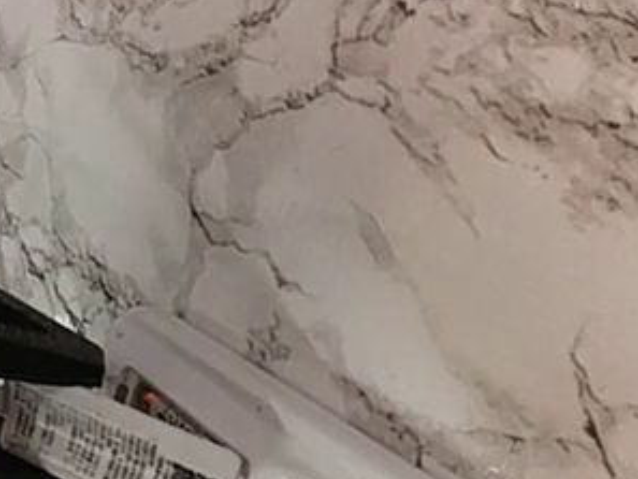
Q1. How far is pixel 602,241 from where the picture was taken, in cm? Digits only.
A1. 12.8

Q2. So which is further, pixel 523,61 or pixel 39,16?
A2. pixel 39,16

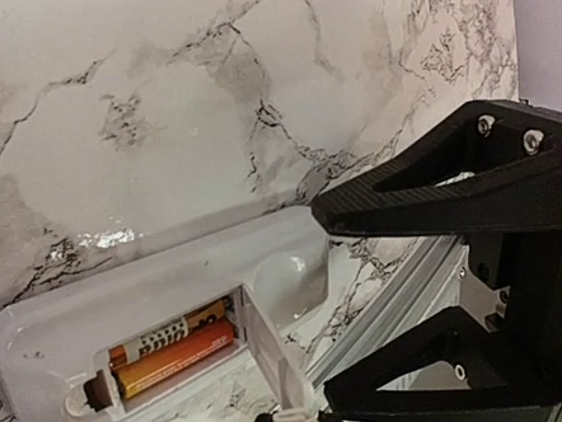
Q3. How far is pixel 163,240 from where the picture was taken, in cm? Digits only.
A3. 13.4

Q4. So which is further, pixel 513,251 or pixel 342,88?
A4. pixel 342,88

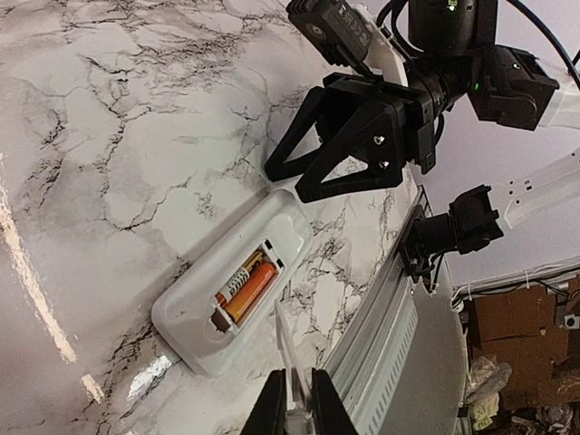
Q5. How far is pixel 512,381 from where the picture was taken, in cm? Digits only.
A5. 188.9

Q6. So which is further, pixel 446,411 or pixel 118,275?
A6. pixel 446,411

